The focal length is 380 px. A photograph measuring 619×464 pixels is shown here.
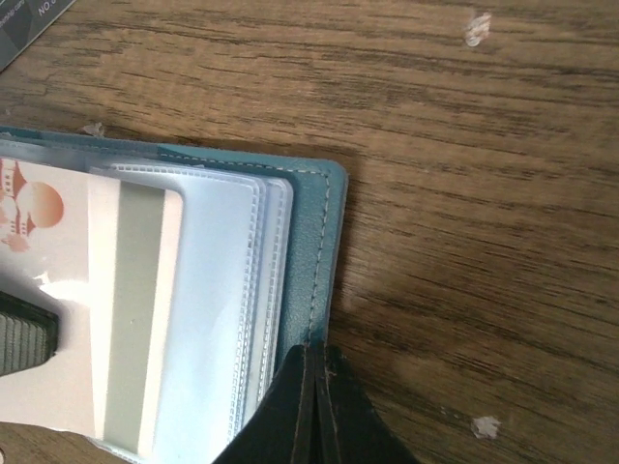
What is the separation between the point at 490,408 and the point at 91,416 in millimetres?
116

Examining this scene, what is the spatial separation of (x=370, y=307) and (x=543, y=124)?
0.05 m

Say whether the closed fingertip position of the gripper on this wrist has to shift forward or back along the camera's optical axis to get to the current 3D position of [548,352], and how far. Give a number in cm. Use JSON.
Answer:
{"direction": "back", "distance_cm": 1.8}

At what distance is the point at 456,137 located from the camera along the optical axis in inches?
3.20

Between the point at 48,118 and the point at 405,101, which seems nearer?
the point at 405,101

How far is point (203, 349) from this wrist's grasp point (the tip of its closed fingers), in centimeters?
3.1

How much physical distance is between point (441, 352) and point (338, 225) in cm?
3.8

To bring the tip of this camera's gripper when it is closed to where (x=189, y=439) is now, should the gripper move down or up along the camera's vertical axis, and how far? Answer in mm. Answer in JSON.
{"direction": "down", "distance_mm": 26}

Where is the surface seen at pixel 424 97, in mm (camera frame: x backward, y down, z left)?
(-83, -30, -26)

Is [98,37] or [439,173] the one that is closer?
[439,173]

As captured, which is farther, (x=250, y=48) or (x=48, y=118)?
(x=48, y=118)

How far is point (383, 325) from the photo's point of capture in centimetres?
9.1

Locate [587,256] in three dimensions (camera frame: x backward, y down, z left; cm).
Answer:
(-7.4, 0.5, -5.5)

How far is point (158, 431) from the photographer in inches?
4.39

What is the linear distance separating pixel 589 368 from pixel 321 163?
0.07 metres

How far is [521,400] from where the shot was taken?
0.08m

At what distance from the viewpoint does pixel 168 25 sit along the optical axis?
0.358 ft

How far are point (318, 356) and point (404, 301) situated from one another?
24 mm

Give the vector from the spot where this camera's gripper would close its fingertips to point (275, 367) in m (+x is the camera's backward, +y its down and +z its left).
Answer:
(-0.003, 0.001, 0.010)

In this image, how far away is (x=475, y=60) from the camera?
0.08 meters

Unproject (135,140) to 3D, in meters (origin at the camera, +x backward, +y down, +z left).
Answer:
(-0.117, -0.029, 0.054)

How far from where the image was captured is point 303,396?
6.9 cm

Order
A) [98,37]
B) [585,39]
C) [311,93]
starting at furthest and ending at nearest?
[98,37]
[311,93]
[585,39]

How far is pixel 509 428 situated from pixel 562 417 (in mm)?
11

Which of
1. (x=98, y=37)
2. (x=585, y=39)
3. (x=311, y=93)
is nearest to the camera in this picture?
(x=585, y=39)

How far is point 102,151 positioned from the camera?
0.11 meters

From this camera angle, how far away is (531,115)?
0.247 ft
